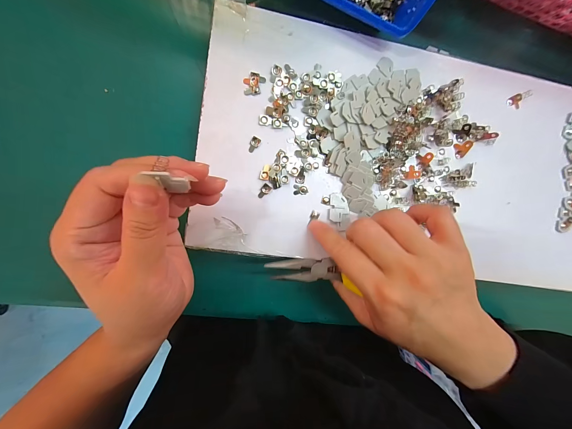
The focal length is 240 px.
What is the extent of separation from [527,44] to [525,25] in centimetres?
1.8

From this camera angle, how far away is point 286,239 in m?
0.220

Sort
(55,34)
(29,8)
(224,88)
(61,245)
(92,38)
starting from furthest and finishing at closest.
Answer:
(92,38), (55,34), (29,8), (224,88), (61,245)

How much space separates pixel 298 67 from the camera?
0.683ft

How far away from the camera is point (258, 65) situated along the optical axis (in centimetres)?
20.2

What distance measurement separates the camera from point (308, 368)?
16.0 cm

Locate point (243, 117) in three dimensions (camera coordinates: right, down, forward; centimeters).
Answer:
(-3.7, -8.4, 20.6)

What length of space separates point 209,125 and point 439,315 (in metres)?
0.222

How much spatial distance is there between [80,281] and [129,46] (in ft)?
1.211

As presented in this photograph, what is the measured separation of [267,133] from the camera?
0.687 ft

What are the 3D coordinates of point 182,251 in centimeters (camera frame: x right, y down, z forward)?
(-8.2, 2.9, 19.0)

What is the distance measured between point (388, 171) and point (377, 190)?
0.068 feet

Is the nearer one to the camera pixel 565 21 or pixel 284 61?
pixel 284 61

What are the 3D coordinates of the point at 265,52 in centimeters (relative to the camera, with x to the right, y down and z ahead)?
(-1.8, -13.8, 20.3)

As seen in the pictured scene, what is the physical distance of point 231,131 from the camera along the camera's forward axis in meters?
0.206

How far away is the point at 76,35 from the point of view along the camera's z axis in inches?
11.50

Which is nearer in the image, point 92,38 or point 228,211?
point 228,211

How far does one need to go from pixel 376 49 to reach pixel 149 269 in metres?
0.248

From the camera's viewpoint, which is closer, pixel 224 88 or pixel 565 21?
pixel 224 88

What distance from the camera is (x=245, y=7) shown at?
194 mm

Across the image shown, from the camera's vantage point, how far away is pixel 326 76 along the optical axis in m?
0.209

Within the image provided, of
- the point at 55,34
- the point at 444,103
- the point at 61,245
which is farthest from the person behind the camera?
the point at 55,34

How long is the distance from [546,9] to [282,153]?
28.3 centimetres
